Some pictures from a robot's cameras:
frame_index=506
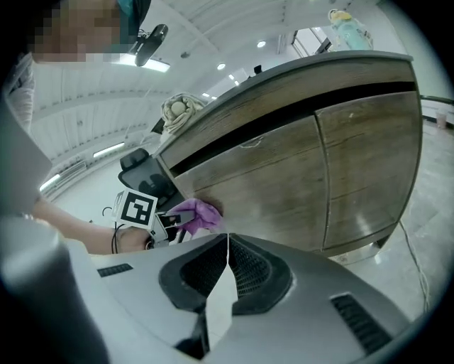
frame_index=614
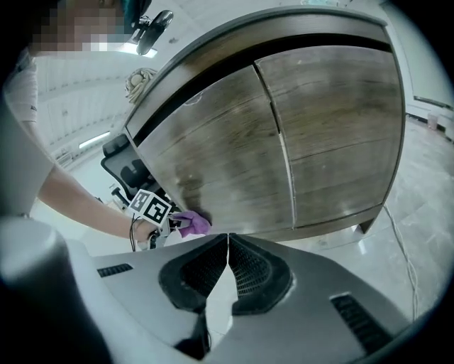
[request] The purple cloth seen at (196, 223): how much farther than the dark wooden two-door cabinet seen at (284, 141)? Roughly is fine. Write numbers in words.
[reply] Eighteen centimetres
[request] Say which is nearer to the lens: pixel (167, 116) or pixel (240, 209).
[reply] Pixel (167, 116)
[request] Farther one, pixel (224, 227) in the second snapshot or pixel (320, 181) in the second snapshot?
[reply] Pixel (224, 227) in the second snapshot
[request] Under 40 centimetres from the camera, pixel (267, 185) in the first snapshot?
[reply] Yes
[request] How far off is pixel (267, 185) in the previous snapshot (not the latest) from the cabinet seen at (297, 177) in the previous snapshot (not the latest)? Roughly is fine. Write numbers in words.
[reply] Seven centimetres
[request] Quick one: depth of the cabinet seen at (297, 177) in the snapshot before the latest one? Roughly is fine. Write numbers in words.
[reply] Twenty centimetres
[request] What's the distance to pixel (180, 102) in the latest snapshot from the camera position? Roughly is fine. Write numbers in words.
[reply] Eighteen centimetres
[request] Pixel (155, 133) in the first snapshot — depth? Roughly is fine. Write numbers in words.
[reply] Four hundred four centimetres
